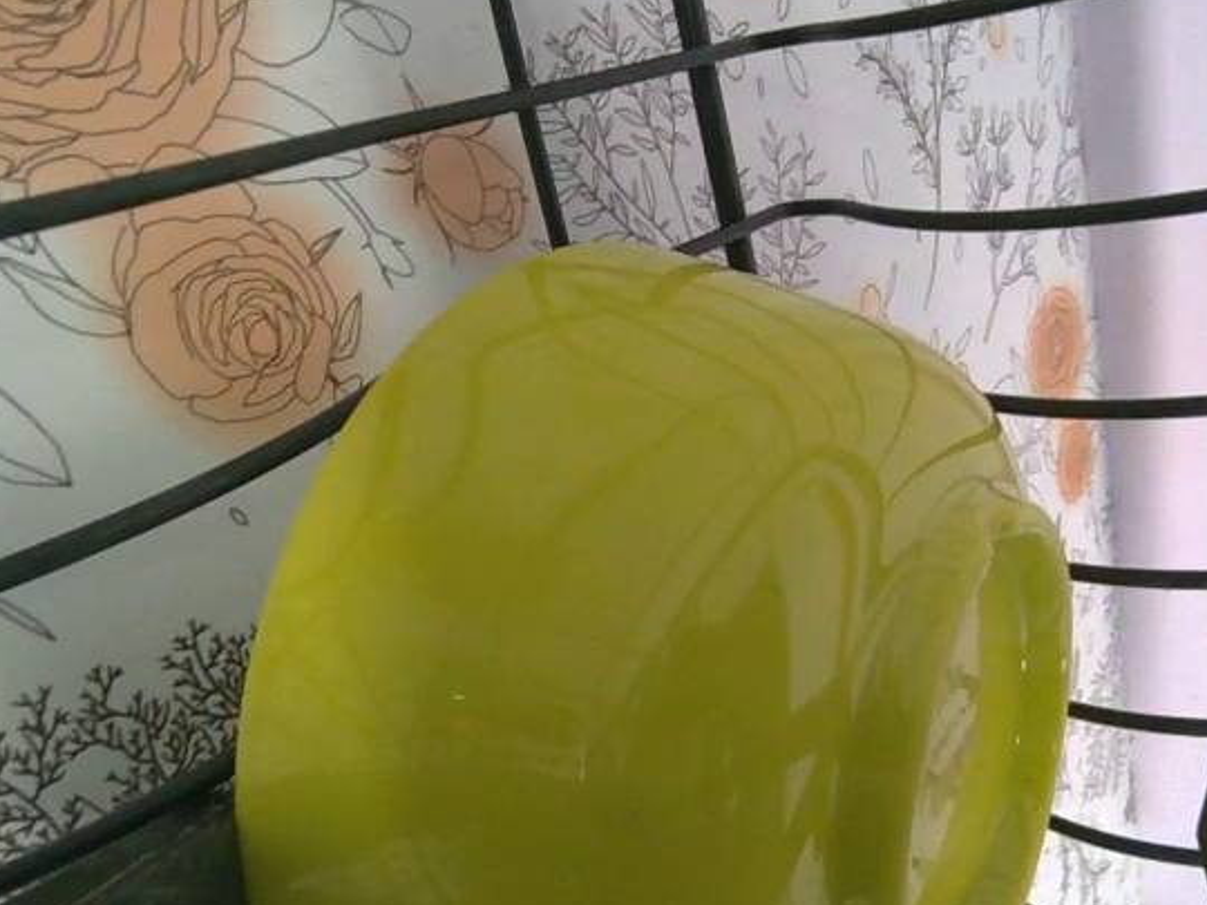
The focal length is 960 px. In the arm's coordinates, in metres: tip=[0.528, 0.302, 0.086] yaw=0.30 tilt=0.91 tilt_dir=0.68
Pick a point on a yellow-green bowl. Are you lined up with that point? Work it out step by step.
Yellow-green bowl: at (653, 707)
Going straight down, the gripper lands at: (738, 839)
Offset right in the image: about -0.019 m
Offset up in the image: about 0.020 m
Image right, in the arm's axes = (cos(yaw), sin(yaw)) = (cos(0.30), sin(0.30)) = (0.955, 0.296)
Image up, in the arm's axes = (-sin(yaw), cos(yaw)) = (-0.296, 0.955)
Move = offset right * image right + offset up * image up = -0.019 * (0.955, 0.296) + 0.020 * (-0.296, 0.955) = (-0.024, 0.013) m
Goal = tip + move = (0.528, 0.302) + (-0.024, 0.013) = (0.504, 0.315) m
Length of the move = sqrt((-0.024)^2 + 0.013^2) = 0.027 m
Lined up (within 0.02 m)? 0.027 >= 0.02, so no
